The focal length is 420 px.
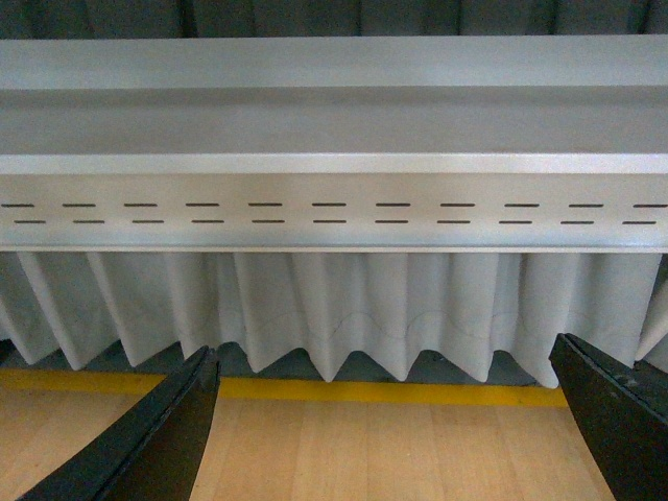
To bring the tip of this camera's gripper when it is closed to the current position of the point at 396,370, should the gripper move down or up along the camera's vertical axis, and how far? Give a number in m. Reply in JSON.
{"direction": "down", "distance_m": 0.181}

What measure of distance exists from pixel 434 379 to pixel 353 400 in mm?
160

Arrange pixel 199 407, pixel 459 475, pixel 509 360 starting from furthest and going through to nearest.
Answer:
pixel 509 360 → pixel 459 475 → pixel 199 407

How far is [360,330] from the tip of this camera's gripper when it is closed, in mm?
709

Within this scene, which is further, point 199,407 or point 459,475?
point 459,475

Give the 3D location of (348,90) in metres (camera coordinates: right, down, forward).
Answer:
(0.017, -0.210, 0.527)

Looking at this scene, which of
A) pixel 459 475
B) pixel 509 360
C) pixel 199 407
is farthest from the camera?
pixel 509 360

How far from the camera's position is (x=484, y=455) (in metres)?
0.696

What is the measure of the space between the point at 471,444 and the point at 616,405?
0.722 metres

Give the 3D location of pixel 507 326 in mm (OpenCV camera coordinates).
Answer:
(328, 134, 784)

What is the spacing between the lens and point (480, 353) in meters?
0.739

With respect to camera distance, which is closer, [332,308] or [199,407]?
[199,407]

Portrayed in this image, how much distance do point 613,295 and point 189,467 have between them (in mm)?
783

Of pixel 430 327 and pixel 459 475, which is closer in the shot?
pixel 459 475

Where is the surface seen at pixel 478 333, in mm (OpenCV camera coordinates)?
(264, 143, 759)

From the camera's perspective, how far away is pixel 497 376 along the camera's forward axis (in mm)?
784

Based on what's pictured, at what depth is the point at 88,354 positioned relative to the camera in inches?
30.61

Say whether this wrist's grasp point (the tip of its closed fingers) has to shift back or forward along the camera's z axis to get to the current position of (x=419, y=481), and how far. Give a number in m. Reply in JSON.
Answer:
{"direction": "forward", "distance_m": 0.563}

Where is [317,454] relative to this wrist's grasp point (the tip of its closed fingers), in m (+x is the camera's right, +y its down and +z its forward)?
(-0.036, 0.315, 0.602)

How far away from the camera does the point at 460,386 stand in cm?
78.0

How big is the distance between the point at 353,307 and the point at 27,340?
0.627 meters

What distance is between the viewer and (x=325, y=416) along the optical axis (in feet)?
2.457

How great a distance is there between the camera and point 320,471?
67.8cm

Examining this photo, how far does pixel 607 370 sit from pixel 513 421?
2.475ft

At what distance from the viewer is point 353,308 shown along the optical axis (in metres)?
0.811

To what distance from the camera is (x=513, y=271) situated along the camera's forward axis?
0.747 m
